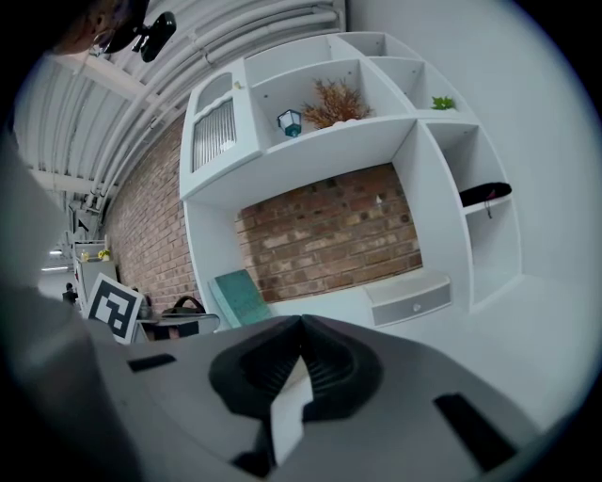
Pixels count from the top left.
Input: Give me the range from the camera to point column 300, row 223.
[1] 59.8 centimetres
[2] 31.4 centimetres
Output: [1] 59.8 centimetres
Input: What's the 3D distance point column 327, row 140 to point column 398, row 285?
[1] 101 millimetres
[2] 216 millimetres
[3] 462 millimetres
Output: [3] 462 millimetres
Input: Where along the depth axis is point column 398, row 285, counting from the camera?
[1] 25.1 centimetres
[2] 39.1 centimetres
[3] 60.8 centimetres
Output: [2] 39.1 centimetres
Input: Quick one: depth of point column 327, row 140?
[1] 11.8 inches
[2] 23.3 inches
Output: [1] 11.8 inches
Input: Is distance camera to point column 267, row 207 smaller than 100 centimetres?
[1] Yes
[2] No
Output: [1] Yes
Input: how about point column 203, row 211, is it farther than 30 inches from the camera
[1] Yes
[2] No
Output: [2] No
